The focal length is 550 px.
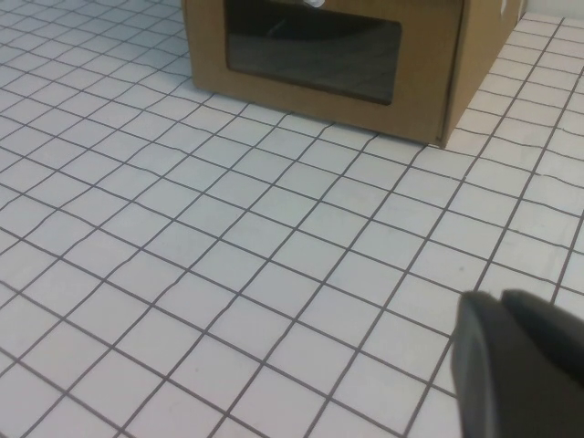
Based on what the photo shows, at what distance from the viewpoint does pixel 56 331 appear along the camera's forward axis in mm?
385

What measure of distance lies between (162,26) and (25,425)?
0.589 metres

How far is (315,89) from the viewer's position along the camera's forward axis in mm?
541

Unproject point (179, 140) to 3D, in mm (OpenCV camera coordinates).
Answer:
(-106, -85, 554)

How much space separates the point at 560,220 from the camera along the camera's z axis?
43.6cm

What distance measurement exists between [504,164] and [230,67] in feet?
0.942

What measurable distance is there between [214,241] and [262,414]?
157 millimetres

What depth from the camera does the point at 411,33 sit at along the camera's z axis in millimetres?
457

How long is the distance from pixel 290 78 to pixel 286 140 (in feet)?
0.203

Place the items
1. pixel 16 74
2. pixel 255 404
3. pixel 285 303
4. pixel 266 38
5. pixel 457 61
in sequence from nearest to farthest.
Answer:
1. pixel 255 404
2. pixel 285 303
3. pixel 457 61
4. pixel 266 38
5. pixel 16 74

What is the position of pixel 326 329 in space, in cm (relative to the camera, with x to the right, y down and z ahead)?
(2.8, 7.1, 37.2)

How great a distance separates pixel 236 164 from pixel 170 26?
1.140 ft

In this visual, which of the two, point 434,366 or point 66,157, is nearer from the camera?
point 434,366

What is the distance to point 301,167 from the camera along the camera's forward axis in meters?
0.507

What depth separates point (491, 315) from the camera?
9.7 centimetres

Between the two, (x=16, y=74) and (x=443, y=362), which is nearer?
(x=443, y=362)

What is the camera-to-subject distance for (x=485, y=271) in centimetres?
40.2

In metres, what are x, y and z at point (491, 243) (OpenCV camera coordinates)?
(0.157, 0.014, 0.422)

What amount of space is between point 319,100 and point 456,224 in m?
0.191

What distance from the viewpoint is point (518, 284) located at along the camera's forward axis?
0.391m

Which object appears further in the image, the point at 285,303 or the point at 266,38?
the point at 266,38

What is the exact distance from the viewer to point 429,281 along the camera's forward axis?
39.7 centimetres

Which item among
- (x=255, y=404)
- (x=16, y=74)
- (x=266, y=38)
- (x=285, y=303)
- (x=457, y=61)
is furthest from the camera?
(x=16, y=74)
